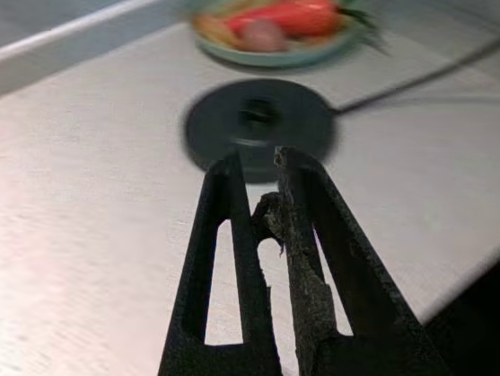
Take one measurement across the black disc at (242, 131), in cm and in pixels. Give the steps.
Real size ≈ 13.3 cm
Opposite edges: (185, 131), (334, 131)
Size in the image = 334 - 185 = 149 px
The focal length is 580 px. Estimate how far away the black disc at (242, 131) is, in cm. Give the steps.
Distance from the camera = focal length · real size / size in the image = 580 · 13.3 / 149 = 51.8 cm
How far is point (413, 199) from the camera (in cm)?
45.9
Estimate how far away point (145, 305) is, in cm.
39.8
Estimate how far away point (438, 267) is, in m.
0.408
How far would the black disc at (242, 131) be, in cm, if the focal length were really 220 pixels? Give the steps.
Distance from the camera = focal length · real size / size in the image = 220 · 13.3 / 149 = 19.6 cm
